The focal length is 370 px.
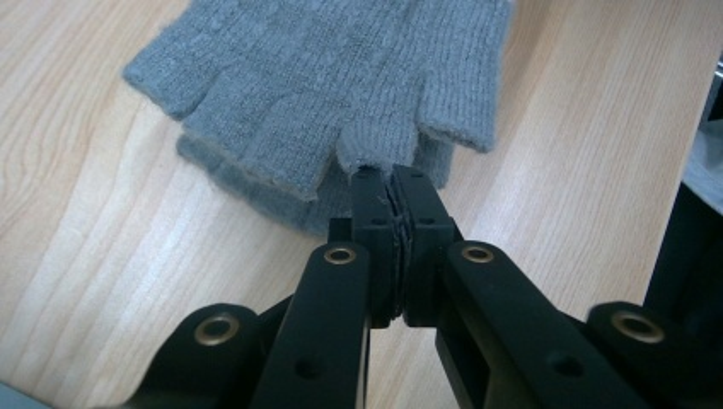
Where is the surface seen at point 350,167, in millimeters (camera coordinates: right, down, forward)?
(-3, -11, 107)

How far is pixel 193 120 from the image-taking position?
131 mm

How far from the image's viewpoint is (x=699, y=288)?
0.599ft

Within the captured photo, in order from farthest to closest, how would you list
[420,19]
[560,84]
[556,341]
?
[560,84] → [420,19] → [556,341]

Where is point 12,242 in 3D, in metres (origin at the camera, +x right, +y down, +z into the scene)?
(-0.149, 0.016, 0.156)

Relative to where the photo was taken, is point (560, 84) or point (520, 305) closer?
point (520, 305)

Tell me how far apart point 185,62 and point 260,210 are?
65 millimetres

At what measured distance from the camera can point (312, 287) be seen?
0.220 ft

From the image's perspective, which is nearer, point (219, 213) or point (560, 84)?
point (219, 213)

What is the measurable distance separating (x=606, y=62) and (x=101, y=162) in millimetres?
253

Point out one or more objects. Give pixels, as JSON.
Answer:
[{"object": "top glove", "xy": [341, 77]}]

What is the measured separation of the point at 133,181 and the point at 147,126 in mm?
27

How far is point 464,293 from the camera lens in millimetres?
68

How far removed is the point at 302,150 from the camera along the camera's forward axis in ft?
0.381

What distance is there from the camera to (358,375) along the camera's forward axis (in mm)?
49

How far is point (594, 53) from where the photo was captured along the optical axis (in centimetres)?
19.3

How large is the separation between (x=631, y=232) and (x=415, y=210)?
14.1cm

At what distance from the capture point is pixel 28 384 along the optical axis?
14.4cm
